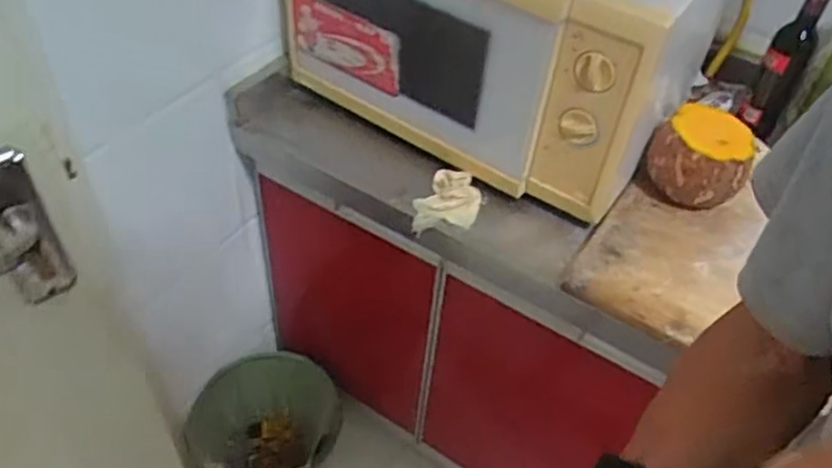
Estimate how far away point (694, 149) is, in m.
0.861
